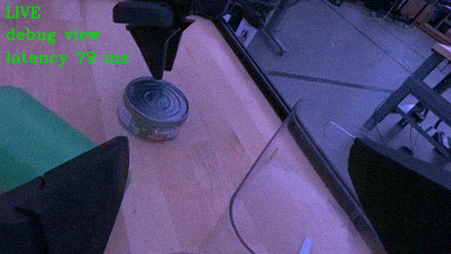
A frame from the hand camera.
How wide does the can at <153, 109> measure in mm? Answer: Just about 77 mm.
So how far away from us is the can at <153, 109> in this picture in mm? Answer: Looks like 373 mm.
